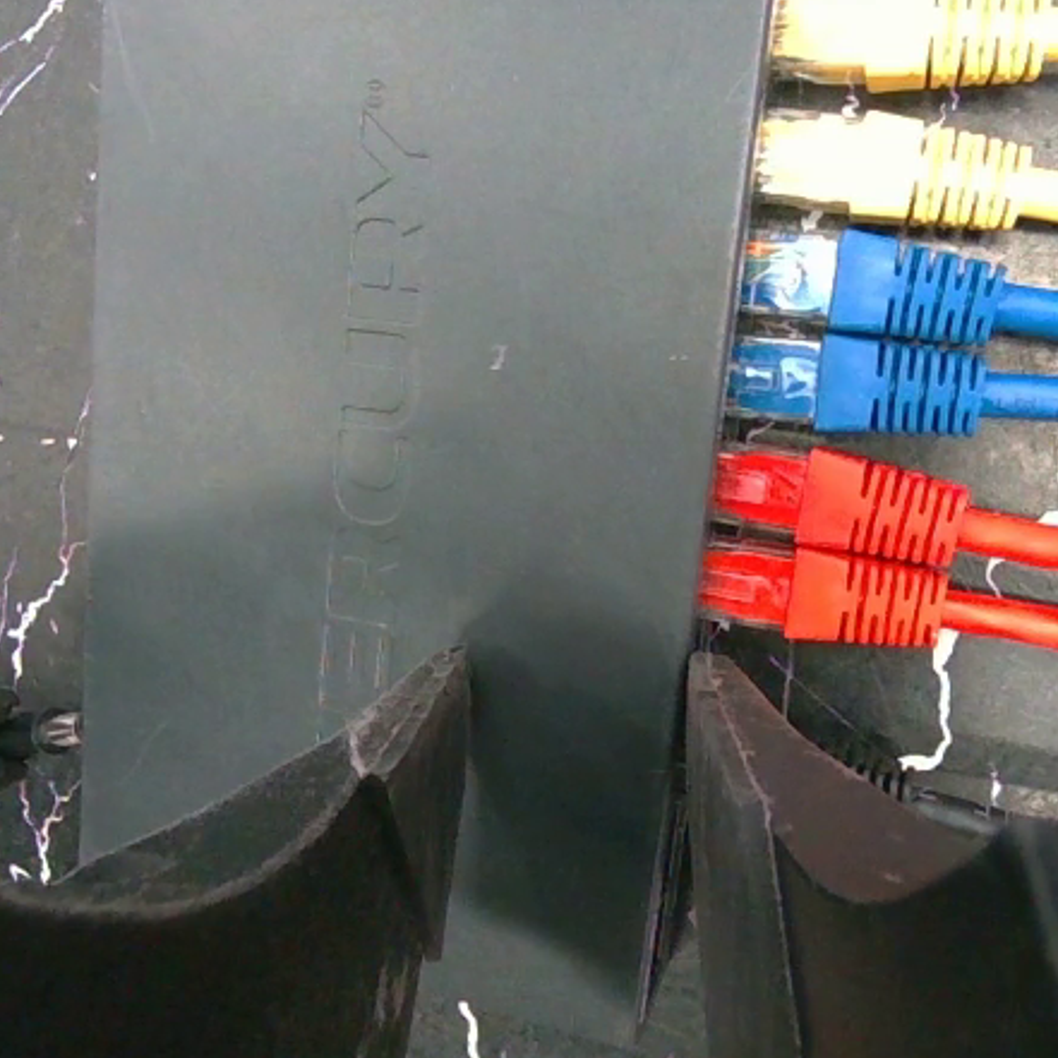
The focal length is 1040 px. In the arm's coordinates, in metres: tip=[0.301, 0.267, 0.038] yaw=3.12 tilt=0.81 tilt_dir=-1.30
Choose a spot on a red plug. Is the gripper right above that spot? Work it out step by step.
Red plug: at (869, 507)
Going straight down, the gripper lands at: (573, 675)
Offset right in the picture ≈ 0.041 m
Offset up in the picture ≈ 0.024 m
Picture right, in the arm's axes = (cos(yaw), sin(yaw)) = (cos(3.12), sin(3.12)) = (-1.000, 0.022)
Picture up, in the arm's axes = (-sin(yaw), cos(yaw)) = (-0.022, -1.000)
Move = offset right · picture right + offset up · picture up = 0.041 · (-1.000, 0.022) + 0.024 · (-0.022, -1.000) = (-0.042, -0.023) m
Goal = tip + move = (0.301, 0.267) + (-0.042, -0.023) = (0.259, 0.244) m
Distance to move = √((-0.042)² + (-0.023)²) = 0.048 m
Lined up (within 0.02 m)? 0.048 ≥ 0.02, so no
